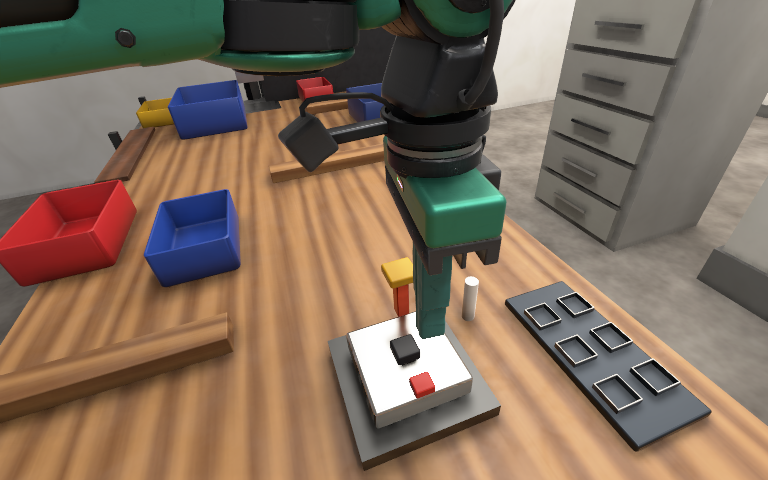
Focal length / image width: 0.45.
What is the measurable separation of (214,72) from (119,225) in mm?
2698

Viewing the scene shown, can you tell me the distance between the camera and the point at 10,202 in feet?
9.317

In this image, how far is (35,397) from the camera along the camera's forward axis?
1.384 feet

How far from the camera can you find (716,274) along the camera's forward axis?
1634 millimetres

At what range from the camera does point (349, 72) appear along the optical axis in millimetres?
1601

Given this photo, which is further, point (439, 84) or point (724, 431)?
point (724, 431)

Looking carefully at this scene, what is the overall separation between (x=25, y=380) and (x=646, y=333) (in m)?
0.780

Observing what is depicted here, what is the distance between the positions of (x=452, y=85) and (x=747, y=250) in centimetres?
200.0

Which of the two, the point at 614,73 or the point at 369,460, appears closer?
the point at 369,460

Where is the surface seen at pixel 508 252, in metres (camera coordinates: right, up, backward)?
(0.216, -0.022, -0.625)

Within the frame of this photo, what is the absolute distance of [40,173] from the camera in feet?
9.457

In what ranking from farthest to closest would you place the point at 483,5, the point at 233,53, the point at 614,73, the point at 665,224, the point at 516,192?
1. the point at 516,192
2. the point at 665,224
3. the point at 614,73
4. the point at 483,5
5. the point at 233,53

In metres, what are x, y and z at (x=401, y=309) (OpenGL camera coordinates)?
(0.022, -0.086, -0.446)

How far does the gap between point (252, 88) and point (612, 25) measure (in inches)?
64.77

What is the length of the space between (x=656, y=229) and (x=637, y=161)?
519 mm

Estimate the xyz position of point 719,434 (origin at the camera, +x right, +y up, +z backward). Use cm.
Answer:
(34.3, -19.9, -36.8)

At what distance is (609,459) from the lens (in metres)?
0.356

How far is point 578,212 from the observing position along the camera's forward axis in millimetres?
2036

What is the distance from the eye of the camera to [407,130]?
20.8cm

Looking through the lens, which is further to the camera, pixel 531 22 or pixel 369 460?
pixel 531 22

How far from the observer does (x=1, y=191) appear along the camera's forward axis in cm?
285.9

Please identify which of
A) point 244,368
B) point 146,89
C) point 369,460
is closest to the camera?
point 369,460

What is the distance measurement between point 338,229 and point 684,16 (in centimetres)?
156.5
